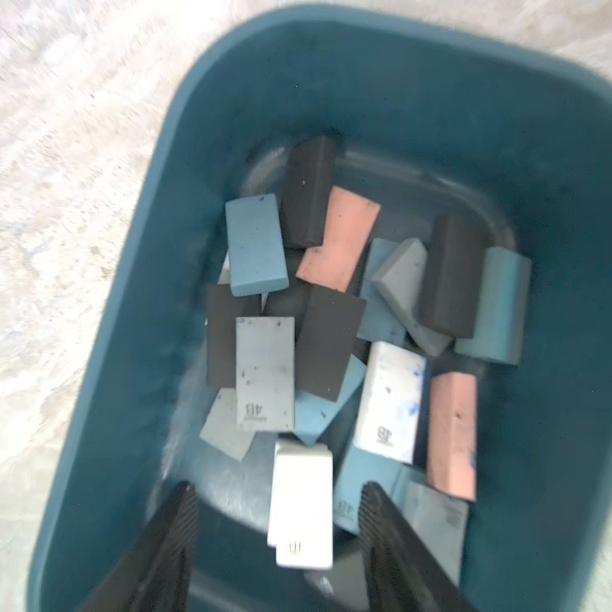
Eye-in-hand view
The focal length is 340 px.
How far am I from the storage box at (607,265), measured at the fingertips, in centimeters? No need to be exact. 13 cm.
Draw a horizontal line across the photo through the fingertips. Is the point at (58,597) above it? No.
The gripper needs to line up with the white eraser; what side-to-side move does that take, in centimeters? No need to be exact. Right: 1 cm.
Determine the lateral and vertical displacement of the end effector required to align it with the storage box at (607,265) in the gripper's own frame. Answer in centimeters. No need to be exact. Right: 11 cm, up: 5 cm.
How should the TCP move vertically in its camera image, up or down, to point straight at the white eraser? Down.
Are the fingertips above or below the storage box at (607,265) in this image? Below.
